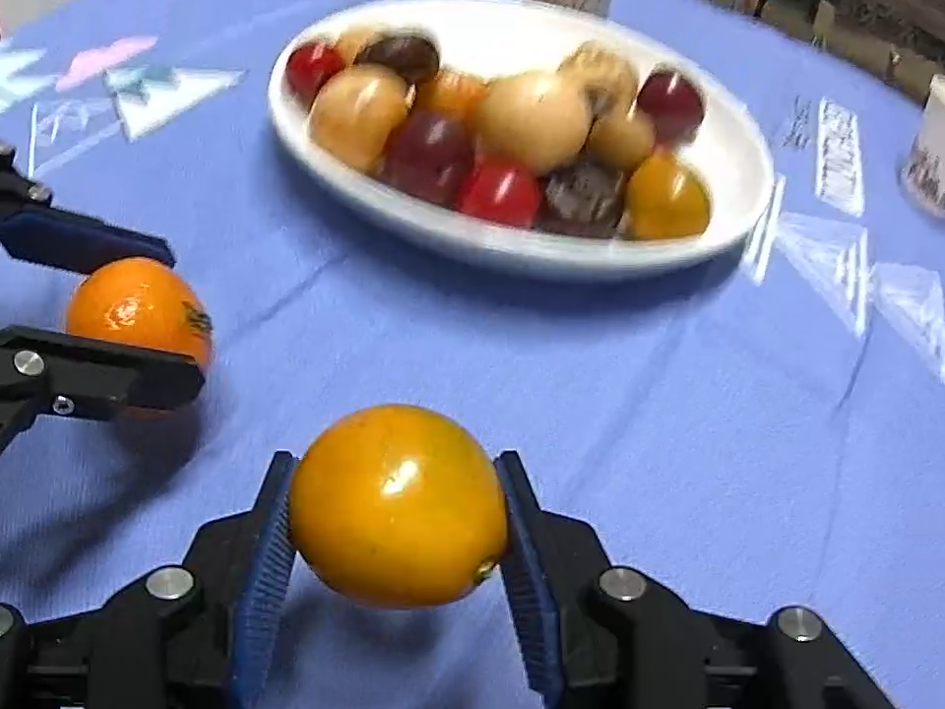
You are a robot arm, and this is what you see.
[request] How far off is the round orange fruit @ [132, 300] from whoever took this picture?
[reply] 152 millimeters
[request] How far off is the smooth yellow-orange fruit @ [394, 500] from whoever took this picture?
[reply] 94 millimeters
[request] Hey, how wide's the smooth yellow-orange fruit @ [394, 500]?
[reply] 38 millimeters
